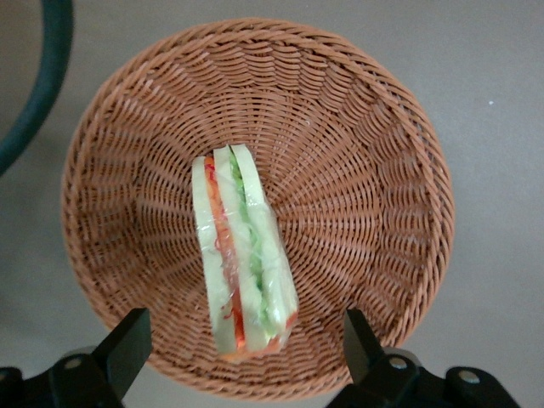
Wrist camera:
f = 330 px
To bring the tool in line with the basket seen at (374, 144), nudge it right.
Centering the claw on the sandwich means moving it 6 mm left and 17 mm up.
Along where the gripper points, the separation between its tips and the sandwich is 45 mm.
The gripper, to aim squarely at the basket, must move in the image up.
In the gripper's forward direction, the gap from the tips to the basket measures 111 mm.
